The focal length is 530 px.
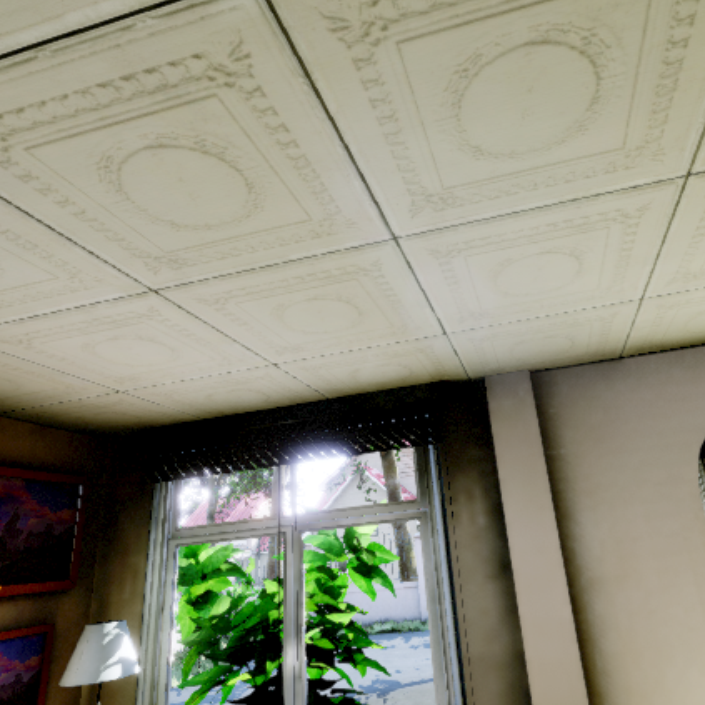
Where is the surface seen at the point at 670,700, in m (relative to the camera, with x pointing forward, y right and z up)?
(2.70, 1.71, -1.87)

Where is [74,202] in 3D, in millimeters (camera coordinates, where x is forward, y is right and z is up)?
(1698, -812, 450)

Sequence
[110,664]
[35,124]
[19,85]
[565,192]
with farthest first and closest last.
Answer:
1. [110,664]
2. [565,192]
3. [35,124]
4. [19,85]

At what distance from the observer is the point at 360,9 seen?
1106 mm

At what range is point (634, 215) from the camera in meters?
1.82

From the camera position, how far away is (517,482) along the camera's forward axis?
3.26 m

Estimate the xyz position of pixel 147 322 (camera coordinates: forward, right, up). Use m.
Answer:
(2.51, -0.89, 0.14)

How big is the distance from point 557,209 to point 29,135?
61.1 inches

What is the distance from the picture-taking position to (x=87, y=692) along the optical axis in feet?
12.9

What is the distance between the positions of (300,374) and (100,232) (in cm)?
162

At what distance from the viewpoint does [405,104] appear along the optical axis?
1341 mm

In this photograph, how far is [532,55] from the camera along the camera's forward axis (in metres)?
1.20

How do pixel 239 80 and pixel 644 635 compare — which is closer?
pixel 239 80

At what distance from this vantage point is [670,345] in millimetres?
3171

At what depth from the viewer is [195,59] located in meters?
1.23

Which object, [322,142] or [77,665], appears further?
[77,665]

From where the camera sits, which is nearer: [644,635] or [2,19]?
[2,19]

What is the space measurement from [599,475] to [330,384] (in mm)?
1791

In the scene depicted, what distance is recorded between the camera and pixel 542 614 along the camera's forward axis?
299cm

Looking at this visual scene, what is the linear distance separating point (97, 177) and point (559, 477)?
2.90 metres

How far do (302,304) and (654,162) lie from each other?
4.85 ft

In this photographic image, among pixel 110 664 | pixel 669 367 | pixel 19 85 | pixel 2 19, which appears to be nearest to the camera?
pixel 2 19

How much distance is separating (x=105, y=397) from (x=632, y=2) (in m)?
3.38
